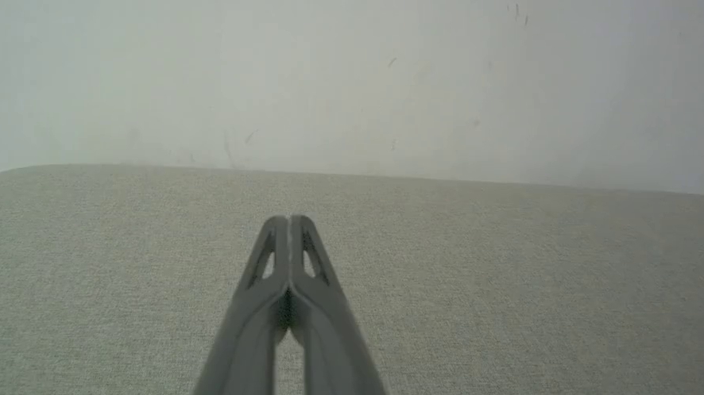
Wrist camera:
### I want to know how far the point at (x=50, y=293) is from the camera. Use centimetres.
25.2cm

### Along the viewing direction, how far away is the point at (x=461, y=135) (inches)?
26.2in

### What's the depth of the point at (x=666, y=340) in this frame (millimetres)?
297mm

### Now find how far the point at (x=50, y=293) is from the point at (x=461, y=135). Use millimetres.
592mm

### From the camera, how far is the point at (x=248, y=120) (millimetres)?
588mm

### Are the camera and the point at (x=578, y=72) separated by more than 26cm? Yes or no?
yes

